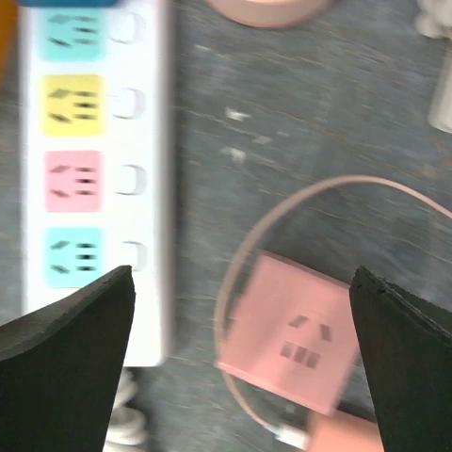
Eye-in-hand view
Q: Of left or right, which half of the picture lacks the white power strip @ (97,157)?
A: Right
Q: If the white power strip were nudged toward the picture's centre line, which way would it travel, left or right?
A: Right
